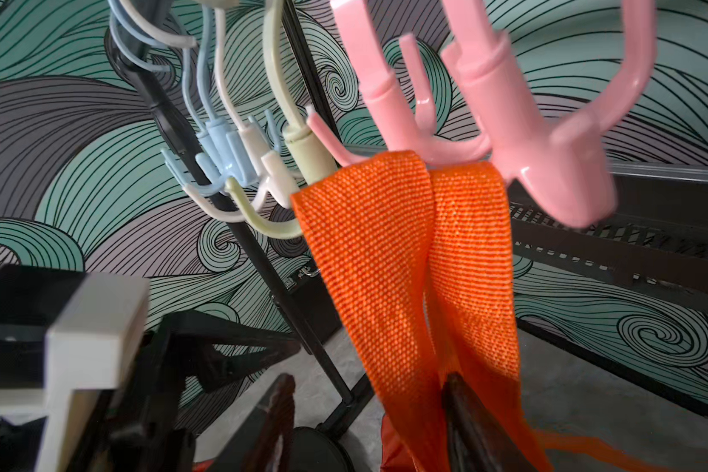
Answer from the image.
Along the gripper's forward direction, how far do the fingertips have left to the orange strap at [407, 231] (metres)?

0.010 m

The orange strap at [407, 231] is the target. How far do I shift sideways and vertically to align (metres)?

0.012 m right; 0.050 m up

